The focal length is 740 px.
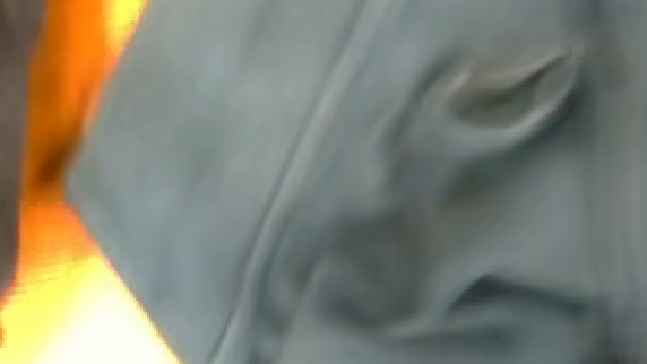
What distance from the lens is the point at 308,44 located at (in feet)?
0.725

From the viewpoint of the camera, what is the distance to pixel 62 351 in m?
0.227

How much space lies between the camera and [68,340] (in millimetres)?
227

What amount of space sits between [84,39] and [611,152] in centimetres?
16.5

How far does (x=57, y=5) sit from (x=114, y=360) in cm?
11.0

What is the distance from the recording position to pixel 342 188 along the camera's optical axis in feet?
0.747

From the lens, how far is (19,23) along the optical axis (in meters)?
0.182

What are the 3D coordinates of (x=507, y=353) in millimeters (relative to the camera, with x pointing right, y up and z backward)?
(59, -55, -239)

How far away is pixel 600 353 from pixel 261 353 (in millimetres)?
110

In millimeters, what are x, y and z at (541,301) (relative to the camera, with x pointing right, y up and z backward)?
(69, -38, -238)

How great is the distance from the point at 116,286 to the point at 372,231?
0.081 metres

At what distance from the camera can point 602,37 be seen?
0.750 feet

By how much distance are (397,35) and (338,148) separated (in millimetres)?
38

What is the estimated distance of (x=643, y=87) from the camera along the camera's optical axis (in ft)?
0.761

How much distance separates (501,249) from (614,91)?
60 millimetres

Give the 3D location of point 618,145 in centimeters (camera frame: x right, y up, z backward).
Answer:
(9.2, 1.1, -23.4)

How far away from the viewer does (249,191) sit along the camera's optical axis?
225 mm

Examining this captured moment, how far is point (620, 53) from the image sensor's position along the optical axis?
230 mm

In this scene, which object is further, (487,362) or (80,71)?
(487,362)
